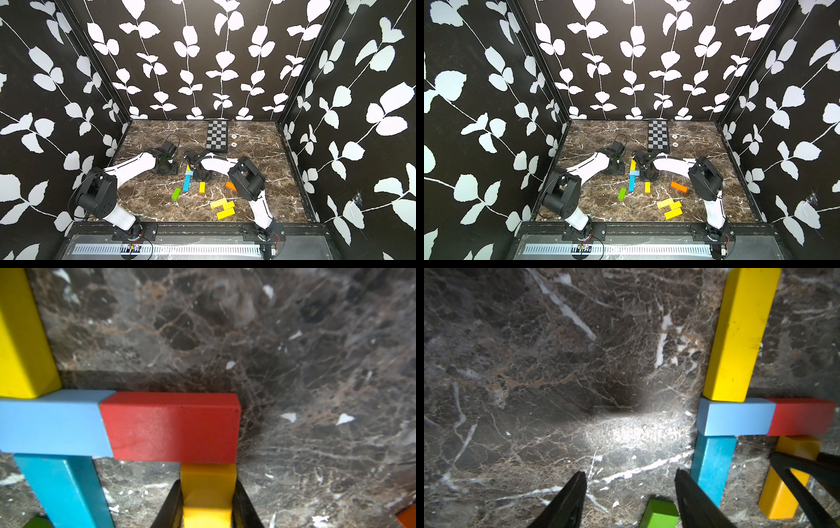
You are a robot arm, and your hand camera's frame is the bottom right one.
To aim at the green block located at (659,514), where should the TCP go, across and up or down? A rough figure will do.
right by 0.03 metres and down by 0.08 metres
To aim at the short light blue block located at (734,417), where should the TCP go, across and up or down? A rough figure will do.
right by 0.09 metres and up by 0.02 metres
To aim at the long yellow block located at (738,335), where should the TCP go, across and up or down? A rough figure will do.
right by 0.08 metres and up by 0.08 metres
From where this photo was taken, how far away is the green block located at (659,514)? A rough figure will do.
0.15 metres
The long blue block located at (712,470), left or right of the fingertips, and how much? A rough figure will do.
right by 0.08 metres
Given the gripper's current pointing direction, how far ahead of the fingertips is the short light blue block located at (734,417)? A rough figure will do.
0.04 metres
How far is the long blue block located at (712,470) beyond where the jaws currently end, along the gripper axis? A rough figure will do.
0.03 metres
